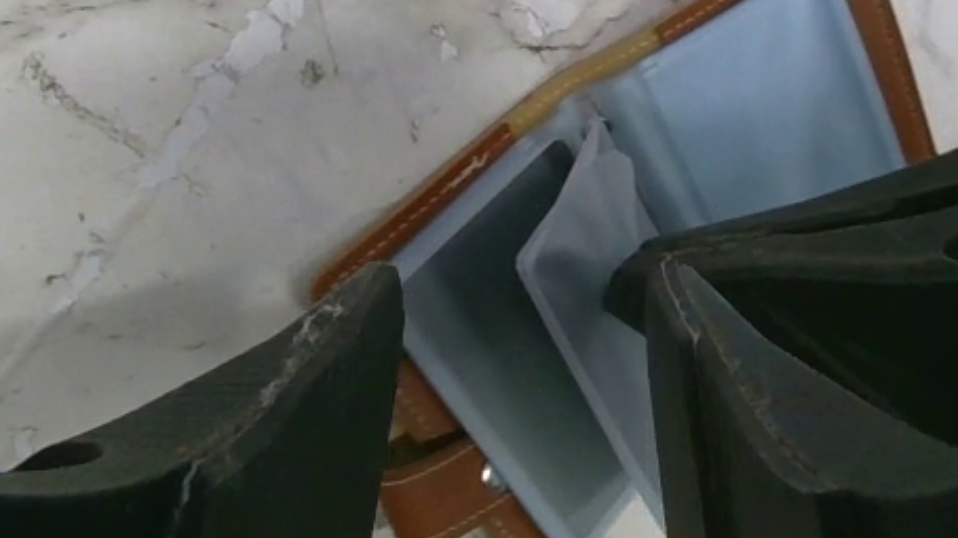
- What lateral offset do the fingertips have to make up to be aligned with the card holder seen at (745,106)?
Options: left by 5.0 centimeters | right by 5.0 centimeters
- right by 5.0 centimeters
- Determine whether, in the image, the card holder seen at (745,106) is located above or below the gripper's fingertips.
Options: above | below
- above
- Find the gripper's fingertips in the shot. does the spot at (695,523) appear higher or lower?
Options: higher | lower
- lower
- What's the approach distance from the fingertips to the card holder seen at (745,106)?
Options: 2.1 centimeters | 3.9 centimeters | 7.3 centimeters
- 7.3 centimeters
